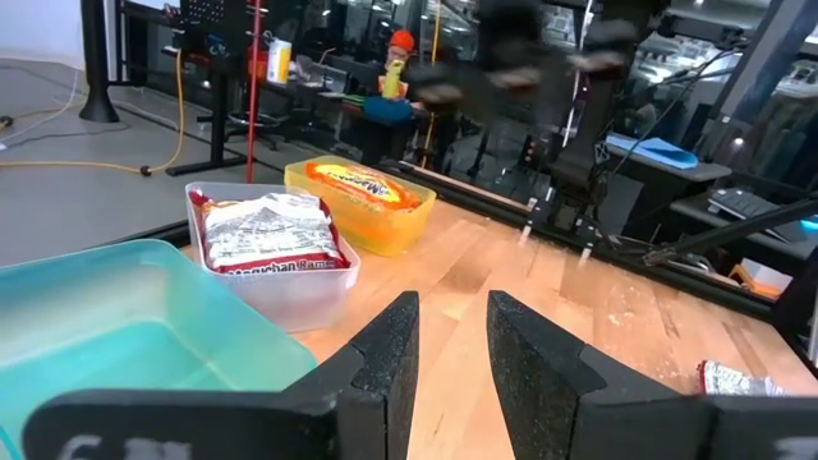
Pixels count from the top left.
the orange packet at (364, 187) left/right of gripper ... Left
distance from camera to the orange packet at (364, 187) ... 525 millimeters
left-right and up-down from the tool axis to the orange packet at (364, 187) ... Left 73 millimeters; down 68 millimeters
